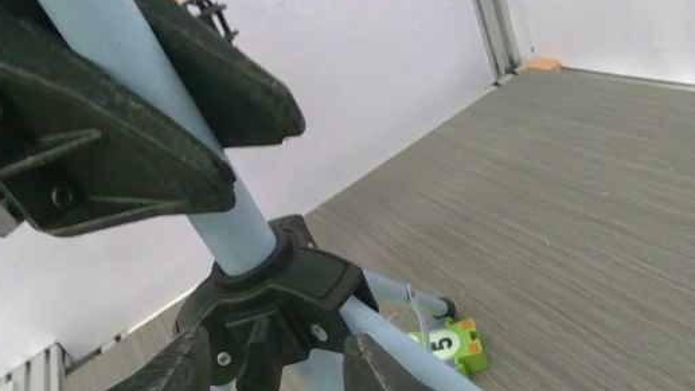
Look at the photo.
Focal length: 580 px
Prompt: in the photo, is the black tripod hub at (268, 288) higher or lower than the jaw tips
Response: higher

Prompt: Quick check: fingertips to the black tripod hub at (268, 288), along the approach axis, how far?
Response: 18mm

